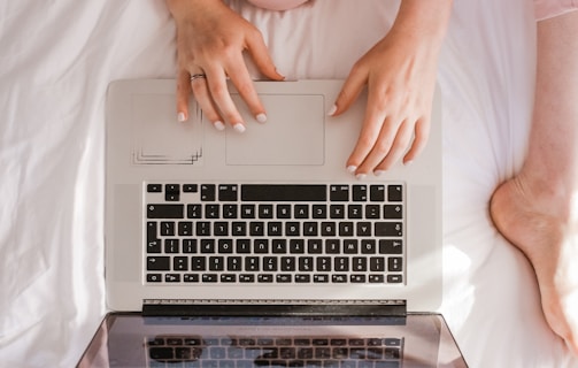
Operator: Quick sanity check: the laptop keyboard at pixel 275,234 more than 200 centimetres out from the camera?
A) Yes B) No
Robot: B)
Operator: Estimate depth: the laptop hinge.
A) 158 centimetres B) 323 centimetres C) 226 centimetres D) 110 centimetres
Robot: D)
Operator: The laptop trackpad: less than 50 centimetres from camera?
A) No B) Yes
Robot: A)
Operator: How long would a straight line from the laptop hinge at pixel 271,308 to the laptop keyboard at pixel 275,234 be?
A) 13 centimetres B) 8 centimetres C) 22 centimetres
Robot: B)
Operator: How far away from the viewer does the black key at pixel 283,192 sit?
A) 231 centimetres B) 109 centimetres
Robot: B)
